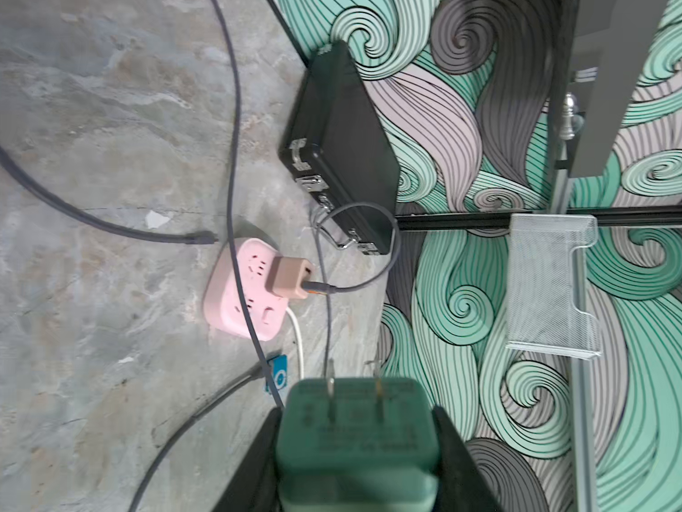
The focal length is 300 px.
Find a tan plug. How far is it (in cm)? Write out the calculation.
Position in the image: (289, 277)
Edges: (285, 297), (293, 257)
Size in pixels = √((293 − 285)² + (297 − 257)²) = 41 px
Real size ≈ 4.3 cm
Distance = focal length × real size ÷ size in pixels = 300 × 4.3 ÷ 41 = 31.5 cm
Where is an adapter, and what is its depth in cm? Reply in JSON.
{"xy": [357, 439], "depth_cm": 7.2}
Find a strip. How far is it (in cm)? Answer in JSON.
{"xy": [225, 302], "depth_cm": 30.1}
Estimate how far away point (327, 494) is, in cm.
6.8
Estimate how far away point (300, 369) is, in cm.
45.3
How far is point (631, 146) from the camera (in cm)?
52.6
